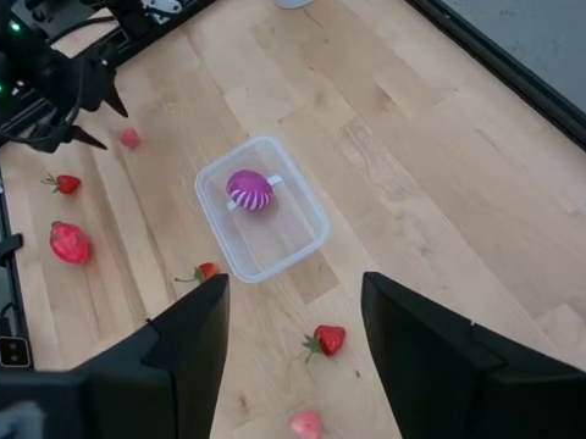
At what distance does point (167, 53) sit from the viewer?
2.247ft

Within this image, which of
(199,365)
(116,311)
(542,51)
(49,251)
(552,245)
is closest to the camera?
(199,365)

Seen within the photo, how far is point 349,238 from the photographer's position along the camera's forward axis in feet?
1.57

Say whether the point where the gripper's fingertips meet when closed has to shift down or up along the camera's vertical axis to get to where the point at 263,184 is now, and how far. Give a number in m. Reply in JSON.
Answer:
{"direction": "up", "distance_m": 0.063}

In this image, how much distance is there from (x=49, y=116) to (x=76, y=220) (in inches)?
6.54

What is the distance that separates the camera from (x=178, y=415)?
60mm

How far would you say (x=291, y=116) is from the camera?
567 mm

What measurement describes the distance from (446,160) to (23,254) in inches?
25.05

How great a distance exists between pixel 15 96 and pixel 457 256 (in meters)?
0.54

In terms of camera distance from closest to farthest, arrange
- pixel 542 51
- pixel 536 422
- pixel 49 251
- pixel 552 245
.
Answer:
pixel 536 422 → pixel 552 245 → pixel 49 251 → pixel 542 51

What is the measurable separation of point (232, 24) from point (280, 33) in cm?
9.7

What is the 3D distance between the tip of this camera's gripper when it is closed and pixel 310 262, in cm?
37.0

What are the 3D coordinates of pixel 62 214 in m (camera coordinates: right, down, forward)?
(-0.373, -0.009, 0.602)

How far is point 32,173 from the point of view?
0.66 m

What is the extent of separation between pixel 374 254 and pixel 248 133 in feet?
0.83

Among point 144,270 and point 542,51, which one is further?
point 542,51

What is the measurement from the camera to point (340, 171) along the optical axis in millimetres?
515

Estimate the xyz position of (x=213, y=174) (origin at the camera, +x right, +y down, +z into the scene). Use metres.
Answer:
(-0.105, -0.058, 0.504)

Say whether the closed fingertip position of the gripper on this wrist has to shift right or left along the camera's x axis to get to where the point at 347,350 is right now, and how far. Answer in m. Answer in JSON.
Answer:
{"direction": "right", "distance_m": 0.057}

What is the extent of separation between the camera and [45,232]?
59.7cm

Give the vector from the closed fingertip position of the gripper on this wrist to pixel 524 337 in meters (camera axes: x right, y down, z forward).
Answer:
(0.223, 0.095, 0.291)

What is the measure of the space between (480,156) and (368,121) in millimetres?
143

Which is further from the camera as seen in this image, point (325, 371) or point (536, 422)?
point (325, 371)

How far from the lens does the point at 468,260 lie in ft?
1.44

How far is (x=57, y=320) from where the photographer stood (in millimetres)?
528

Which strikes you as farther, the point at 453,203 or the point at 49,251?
the point at 49,251

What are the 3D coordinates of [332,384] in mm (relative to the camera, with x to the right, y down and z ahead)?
(41, 176, 421)
